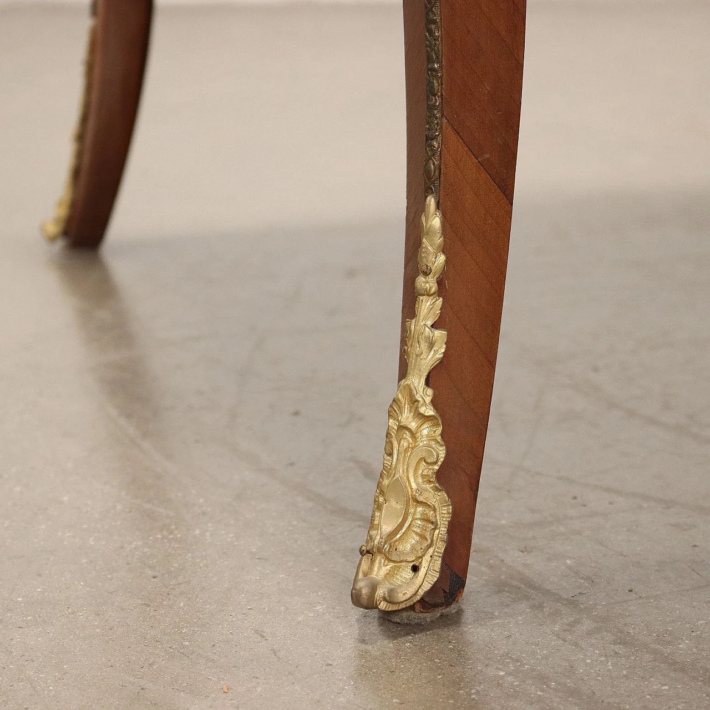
The span of the foliate bronze ornament near column 410, row 456 along its longest direction is 0.170 m.
